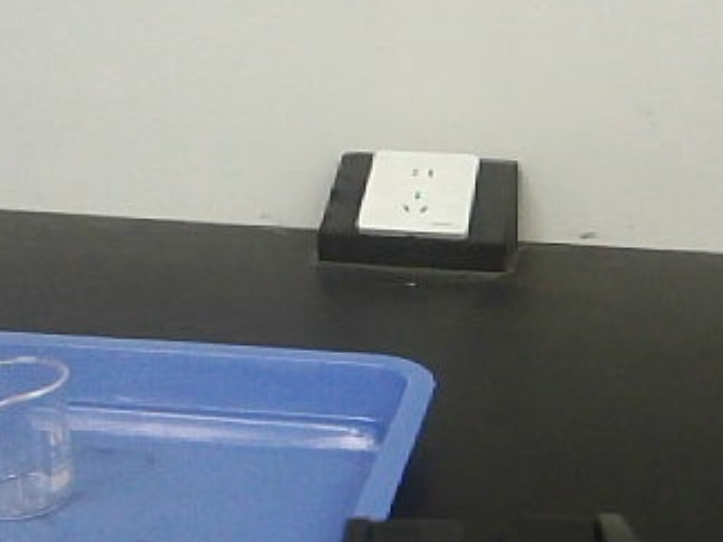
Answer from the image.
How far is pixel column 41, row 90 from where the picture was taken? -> I'd say 38.3 inches.
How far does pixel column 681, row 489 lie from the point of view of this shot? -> I'd say 19.9 inches.
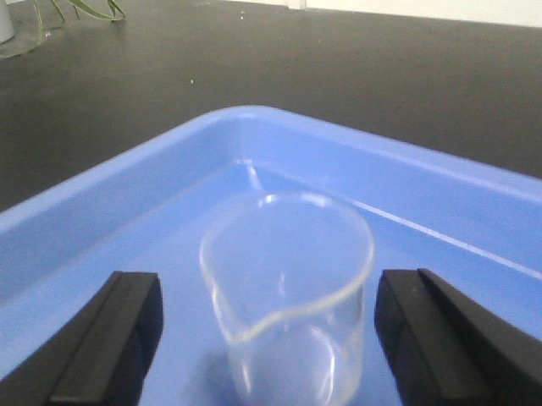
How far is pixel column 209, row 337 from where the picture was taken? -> I'd say 6.4 inches.
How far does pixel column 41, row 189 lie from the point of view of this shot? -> I'd say 10.4 inches.
